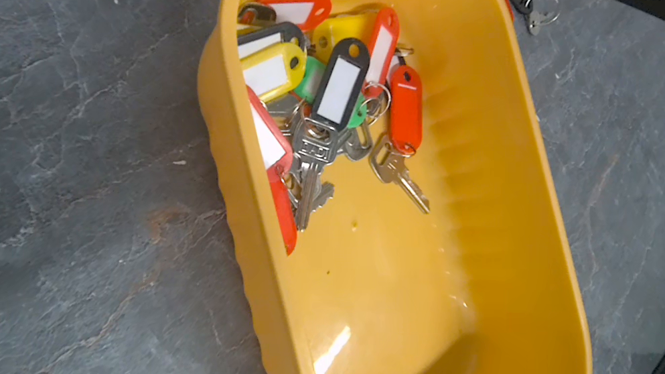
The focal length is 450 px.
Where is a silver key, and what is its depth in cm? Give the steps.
Pixel: (386, 160)
Edge pixels: (375, 147), (429, 212)
Apparent size = √((429 − 375)² + (212 − 147)²) = 85 px
True size ≈ 5.1 cm
Distance from the camera = focal length × true size ÷ apparent size = 450 × 5.1 ÷ 85 = 27.0 cm
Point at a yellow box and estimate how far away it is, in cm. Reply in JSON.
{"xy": [435, 305], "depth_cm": 26.5}
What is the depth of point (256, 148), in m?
0.150
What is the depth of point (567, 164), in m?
0.357
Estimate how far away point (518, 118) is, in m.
0.234
